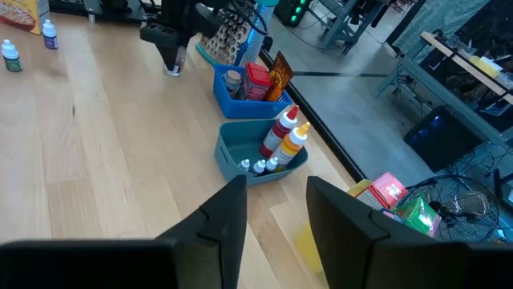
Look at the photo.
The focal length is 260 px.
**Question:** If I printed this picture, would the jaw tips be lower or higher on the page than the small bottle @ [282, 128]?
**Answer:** Lower.

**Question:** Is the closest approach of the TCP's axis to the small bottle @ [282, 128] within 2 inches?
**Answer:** no

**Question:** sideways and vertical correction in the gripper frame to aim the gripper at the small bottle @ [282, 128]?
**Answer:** 4 centimeters right and 8 centimeters down.

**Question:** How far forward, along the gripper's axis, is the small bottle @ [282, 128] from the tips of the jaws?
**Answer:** 34 centimeters.

